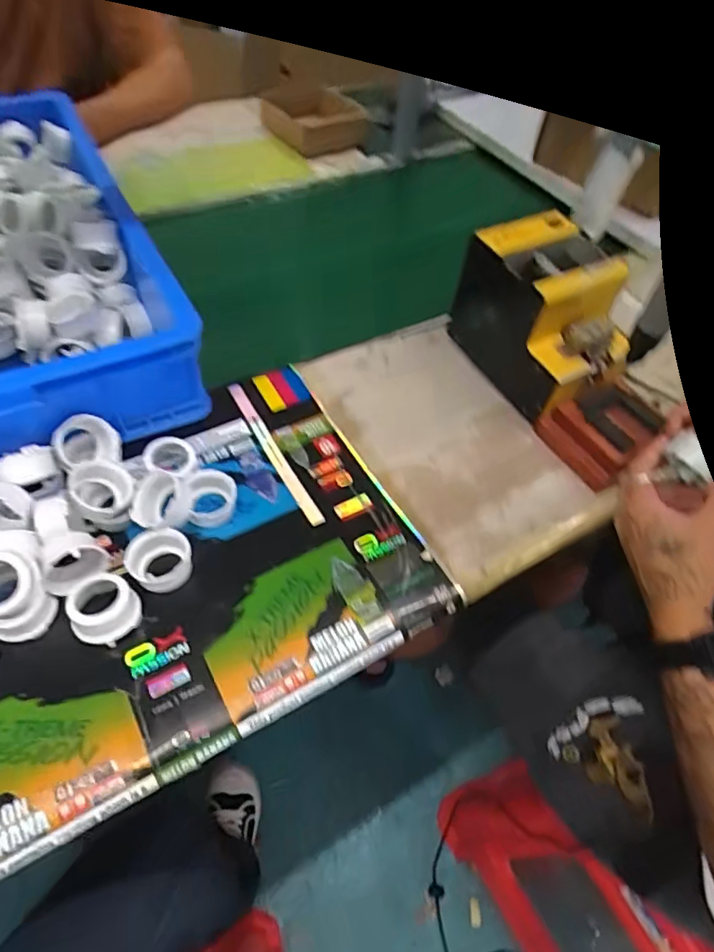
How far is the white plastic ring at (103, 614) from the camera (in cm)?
46.0
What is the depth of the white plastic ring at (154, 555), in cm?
49.2
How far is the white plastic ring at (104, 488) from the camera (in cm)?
50.4
